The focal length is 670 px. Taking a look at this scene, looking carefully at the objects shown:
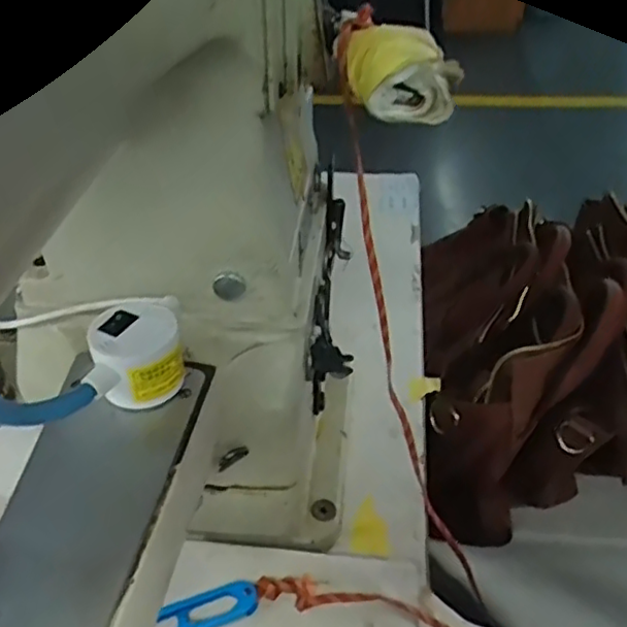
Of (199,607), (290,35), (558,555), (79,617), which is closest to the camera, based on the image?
(79,617)

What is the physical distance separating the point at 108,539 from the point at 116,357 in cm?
7.0

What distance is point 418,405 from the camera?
0.495m

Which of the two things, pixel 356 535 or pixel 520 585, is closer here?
pixel 356 535

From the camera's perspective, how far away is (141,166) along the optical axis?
0.926 feet

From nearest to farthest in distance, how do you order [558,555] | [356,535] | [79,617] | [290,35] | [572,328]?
1. [79,617]
2. [290,35]
3. [356,535]
4. [572,328]
5. [558,555]

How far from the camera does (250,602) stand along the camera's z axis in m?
0.350

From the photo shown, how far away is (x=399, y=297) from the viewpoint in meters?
0.598

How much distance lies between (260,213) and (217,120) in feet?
0.145

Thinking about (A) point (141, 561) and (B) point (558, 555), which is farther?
(B) point (558, 555)

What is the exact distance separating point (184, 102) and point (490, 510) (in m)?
0.432

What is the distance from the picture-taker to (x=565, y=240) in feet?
2.023

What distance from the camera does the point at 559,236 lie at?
623 millimetres

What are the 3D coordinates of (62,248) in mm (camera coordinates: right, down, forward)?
(-117, -30, 312)

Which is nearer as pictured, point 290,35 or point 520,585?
point 290,35

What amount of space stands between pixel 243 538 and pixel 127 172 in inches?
8.86

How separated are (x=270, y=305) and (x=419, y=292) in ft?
0.968

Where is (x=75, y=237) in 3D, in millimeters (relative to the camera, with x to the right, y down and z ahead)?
(-109, -35, 307)

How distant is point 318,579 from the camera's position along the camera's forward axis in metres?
0.364

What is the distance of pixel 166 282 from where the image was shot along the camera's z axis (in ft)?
1.035

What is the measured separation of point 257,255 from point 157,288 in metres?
0.053

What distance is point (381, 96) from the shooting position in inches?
9.92

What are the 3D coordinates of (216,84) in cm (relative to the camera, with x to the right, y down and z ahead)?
(-3.7, -8.7, 25.4)
